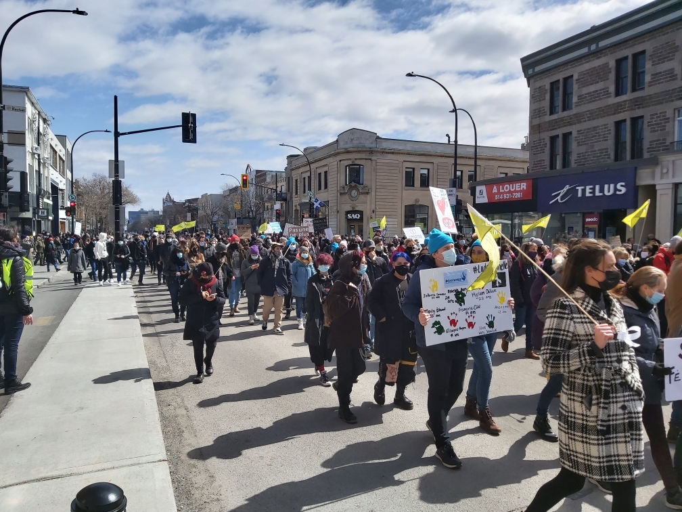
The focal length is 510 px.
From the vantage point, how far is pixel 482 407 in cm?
527

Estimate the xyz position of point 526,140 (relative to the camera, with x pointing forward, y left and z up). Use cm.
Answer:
(5903, -2162, 1343)

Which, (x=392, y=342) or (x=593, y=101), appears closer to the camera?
(x=392, y=342)

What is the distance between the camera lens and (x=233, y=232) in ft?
150

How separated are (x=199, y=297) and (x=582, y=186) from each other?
21.0 meters

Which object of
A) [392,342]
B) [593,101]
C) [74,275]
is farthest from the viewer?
[593,101]

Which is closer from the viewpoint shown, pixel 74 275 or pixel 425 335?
pixel 425 335

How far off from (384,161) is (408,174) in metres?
2.89

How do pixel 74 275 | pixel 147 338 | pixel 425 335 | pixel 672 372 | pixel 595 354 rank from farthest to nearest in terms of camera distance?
pixel 74 275 → pixel 147 338 → pixel 425 335 → pixel 672 372 → pixel 595 354

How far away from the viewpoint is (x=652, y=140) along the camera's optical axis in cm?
2094

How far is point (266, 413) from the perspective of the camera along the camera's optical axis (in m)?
5.80

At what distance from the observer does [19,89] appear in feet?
130

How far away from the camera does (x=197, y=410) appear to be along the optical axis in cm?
593

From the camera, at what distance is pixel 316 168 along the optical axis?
2108 inches

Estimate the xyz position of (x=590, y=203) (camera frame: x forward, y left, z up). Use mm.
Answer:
(22562, -11125, 2333)

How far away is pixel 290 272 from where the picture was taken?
1123cm

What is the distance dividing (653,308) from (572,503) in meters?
1.64

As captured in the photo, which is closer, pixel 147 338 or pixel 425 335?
pixel 425 335

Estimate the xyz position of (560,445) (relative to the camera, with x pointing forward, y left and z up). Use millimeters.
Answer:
(3104, -1344, -1162)

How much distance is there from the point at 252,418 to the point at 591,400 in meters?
3.78

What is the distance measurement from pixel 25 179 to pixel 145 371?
22.2m

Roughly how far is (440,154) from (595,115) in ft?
83.5

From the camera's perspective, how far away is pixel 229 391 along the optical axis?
259 inches
